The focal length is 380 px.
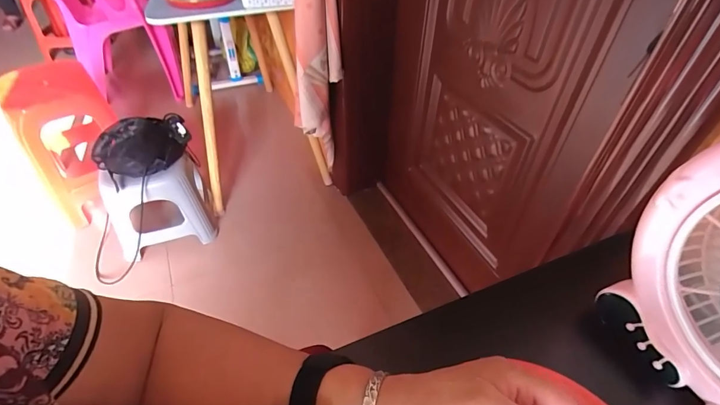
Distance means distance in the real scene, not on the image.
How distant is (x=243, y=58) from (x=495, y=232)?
175.2 centimetres

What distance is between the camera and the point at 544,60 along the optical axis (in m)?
0.717

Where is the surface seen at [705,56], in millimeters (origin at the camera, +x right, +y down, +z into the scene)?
(318, -135, 347)

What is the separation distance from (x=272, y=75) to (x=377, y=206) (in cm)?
120.4

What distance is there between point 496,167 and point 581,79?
32.0cm

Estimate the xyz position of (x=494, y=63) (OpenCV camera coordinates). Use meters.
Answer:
(0.294, -0.304, 0.825)

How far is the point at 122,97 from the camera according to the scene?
2118 mm

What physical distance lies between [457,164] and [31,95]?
4.340ft

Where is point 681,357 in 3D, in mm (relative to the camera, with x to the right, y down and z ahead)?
(266, 128, 314)

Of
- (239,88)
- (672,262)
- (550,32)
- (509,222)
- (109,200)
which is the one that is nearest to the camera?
(672,262)

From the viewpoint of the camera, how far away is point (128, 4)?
5.502ft

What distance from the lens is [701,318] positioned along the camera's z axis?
0.342m

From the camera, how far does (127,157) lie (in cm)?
109.8

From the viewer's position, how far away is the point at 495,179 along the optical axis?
0.973m

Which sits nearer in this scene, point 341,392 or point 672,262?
point 341,392

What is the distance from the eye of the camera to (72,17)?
167.6cm

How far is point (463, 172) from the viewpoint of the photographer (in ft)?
3.533

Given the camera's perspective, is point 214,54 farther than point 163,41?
Yes

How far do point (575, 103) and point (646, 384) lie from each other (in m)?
0.500

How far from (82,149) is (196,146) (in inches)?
19.76

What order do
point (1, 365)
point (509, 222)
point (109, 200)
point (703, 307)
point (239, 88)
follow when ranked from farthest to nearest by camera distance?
1. point (239, 88)
2. point (109, 200)
3. point (509, 222)
4. point (703, 307)
5. point (1, 365)

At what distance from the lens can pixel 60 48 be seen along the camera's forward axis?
2.152 metres
